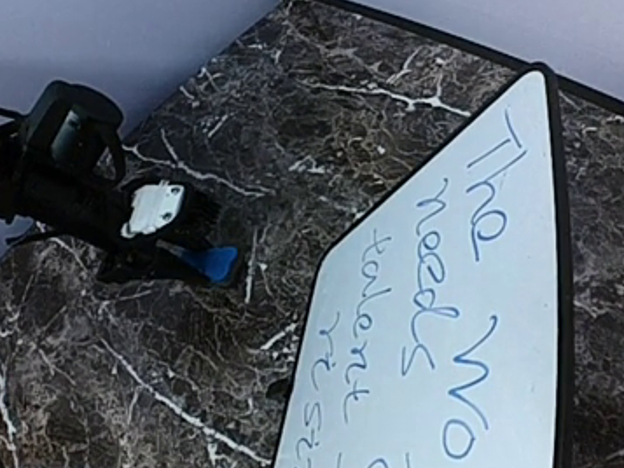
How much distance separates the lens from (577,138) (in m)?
0.54

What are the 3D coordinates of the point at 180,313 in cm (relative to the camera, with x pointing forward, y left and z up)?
(59.4, 13.2, -8.1)

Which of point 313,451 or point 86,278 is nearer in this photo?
point 313,451

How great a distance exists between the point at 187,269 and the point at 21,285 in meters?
0.29

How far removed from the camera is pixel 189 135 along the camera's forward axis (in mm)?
758

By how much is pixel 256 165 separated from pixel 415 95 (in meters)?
0.20

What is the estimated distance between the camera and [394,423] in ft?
1.01

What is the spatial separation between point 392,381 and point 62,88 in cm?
35.4

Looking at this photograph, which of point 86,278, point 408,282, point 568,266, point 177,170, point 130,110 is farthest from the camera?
point 130,110

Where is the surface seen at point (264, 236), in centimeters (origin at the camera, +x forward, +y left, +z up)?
(61.4, 4.8, -0.3)

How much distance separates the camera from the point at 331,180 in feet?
2.05

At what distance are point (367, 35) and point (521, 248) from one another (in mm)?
545

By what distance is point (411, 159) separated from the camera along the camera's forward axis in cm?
60.4

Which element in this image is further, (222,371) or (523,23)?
(523,23)

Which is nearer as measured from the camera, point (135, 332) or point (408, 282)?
point (408, 282)

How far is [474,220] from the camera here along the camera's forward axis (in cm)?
32.0

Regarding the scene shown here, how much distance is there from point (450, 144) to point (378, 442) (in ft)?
0.64

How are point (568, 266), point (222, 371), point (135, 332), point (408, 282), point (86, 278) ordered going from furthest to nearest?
point (86, 278), point (135, 332), point (222, 371), point (408, 282), point (568, 266)

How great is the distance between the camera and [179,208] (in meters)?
0.48

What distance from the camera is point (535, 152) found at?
0.941 feet

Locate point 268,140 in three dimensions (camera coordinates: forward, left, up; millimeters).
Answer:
(696, 51, 109)

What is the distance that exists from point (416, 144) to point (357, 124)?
7.9 cm

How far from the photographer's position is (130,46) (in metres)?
0.80
